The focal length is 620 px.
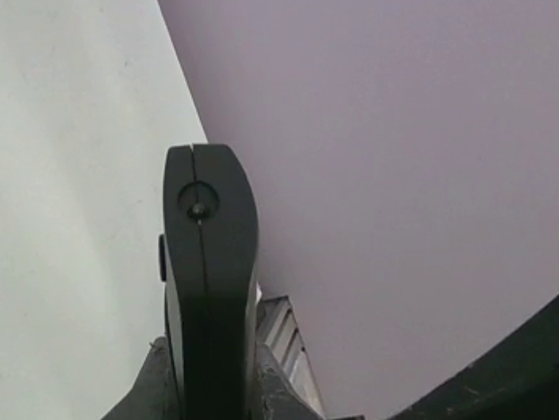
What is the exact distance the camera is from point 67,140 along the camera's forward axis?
1.447 ft

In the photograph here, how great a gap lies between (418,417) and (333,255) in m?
0.593

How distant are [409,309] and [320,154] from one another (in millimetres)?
227

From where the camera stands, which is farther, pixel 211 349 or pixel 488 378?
pixel 488 378

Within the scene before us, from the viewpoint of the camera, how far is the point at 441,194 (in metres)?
0.743

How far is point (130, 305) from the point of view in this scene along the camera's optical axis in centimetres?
45.9

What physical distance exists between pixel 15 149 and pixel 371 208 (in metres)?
0.476

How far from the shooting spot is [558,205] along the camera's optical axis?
0.720 metres

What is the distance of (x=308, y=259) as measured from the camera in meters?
0.801

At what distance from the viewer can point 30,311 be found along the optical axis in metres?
0.352

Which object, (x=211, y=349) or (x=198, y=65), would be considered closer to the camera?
(x=211, y=349)

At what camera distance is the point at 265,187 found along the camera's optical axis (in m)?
0.785

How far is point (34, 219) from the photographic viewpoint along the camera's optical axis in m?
0.380

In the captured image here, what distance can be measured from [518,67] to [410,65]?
4.35 inches

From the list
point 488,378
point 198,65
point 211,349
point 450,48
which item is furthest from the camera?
point 198,65

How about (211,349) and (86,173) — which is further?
(86,173)

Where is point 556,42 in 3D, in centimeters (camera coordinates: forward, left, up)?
(67.6, -28.4, 17.1)

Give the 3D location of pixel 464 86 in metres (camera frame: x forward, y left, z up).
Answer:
(0.706, -0.201, 0.133)

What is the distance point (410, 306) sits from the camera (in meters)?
0.790

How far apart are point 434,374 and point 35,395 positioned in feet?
1.932

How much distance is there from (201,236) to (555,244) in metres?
0.727

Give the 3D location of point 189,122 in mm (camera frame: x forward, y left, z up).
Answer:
(675, 99, 93)

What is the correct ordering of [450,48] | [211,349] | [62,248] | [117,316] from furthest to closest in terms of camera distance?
[450,48], [117,316], [62,248], [211,349]
